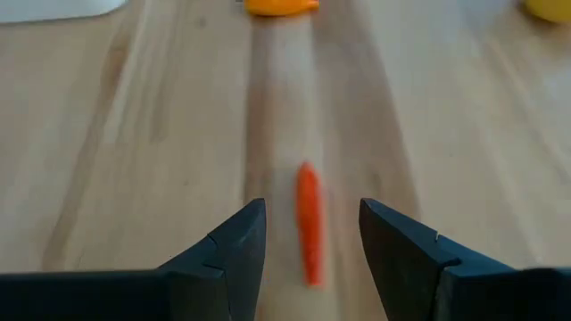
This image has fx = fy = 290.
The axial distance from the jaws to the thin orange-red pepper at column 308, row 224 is 18 mm.
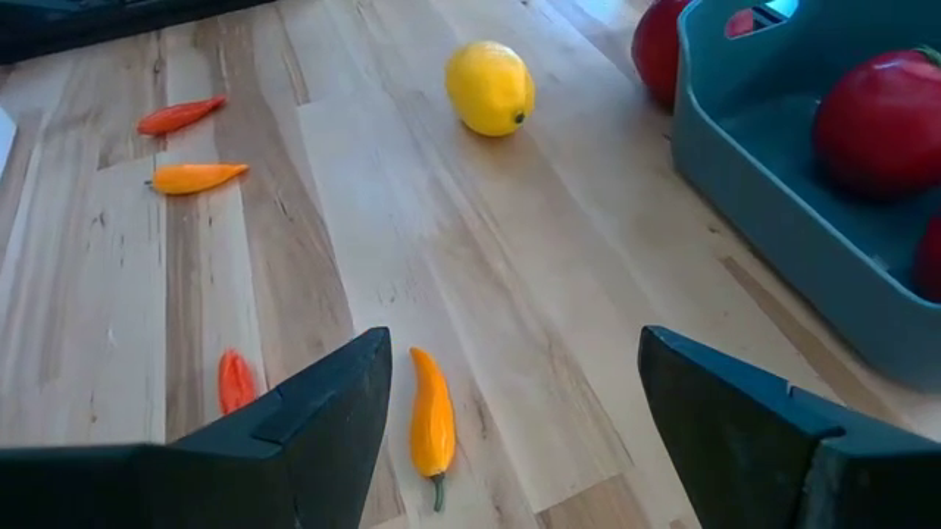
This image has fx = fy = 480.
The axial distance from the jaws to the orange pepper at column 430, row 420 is 60 mm.
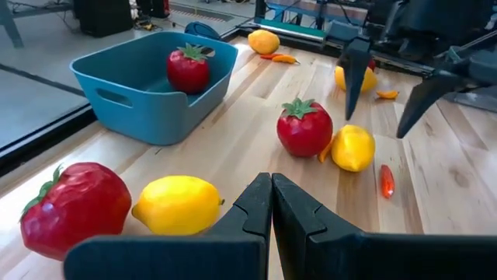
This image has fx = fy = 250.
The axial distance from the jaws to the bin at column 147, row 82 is 317 mm.
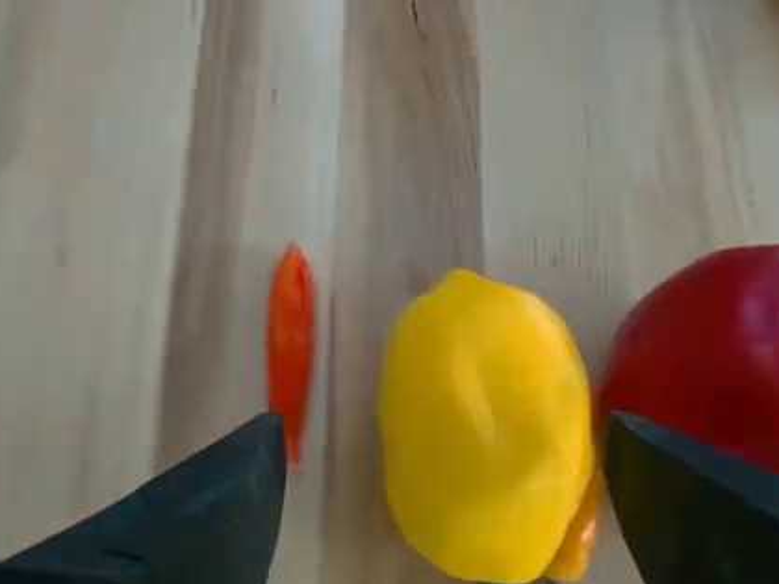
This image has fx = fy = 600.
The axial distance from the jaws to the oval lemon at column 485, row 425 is 9 mm.
